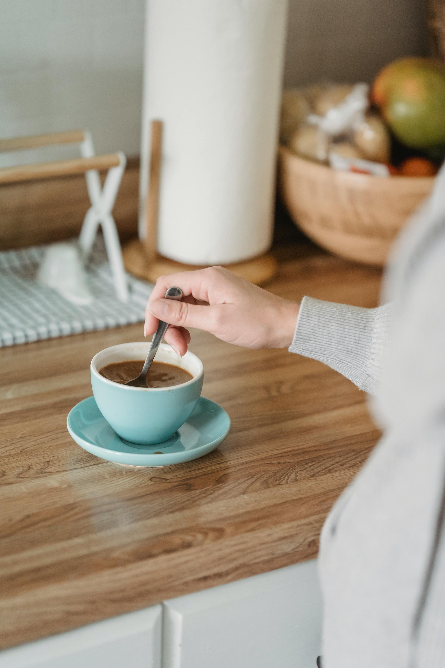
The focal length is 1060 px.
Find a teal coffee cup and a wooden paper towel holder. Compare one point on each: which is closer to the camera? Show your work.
Teal coffee cup: at (145, 401), depth ≈ 90.7 cm
Wooden paper towel holder: at (163, 266), depth ≈ 133.0 cm
Comparison: 90.7 < 133.0
Closer to the camera: teal coffee cup
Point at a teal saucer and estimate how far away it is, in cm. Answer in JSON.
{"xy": [149, 455], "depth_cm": 91.3}
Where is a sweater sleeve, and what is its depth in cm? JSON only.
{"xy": [343, 338], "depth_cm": 99.1}
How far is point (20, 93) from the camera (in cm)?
131.4
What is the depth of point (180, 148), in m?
1.27
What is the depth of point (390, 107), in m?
1.36
